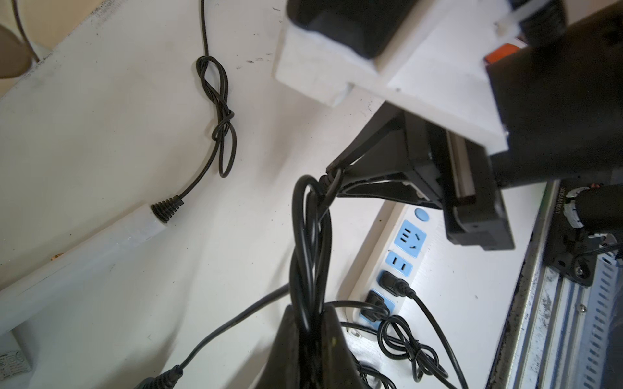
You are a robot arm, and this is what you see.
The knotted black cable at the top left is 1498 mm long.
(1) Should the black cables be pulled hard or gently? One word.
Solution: Gently
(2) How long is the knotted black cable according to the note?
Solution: 1498 mm
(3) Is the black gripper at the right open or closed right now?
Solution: Closed, on the cable
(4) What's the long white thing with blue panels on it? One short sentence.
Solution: It's a power strip.
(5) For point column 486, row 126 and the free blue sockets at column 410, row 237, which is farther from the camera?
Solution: The free blue sockets at column 410, row 237.
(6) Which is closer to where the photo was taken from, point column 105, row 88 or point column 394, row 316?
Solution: Point column 394, row 316.
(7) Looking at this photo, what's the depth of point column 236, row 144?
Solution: 11.4 in.
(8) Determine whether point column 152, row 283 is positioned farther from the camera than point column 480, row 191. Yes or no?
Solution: Yes.
